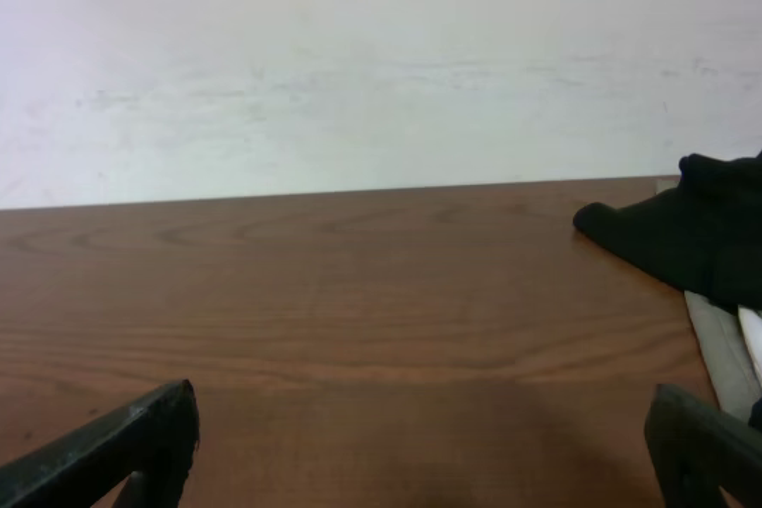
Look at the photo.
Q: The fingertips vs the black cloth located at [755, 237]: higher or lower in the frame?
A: Lower
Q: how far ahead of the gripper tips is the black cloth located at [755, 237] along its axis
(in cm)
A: About 28.9 cm
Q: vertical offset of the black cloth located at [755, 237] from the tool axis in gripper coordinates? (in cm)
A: Down 7.9 cm
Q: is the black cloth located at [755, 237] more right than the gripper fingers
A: Yep
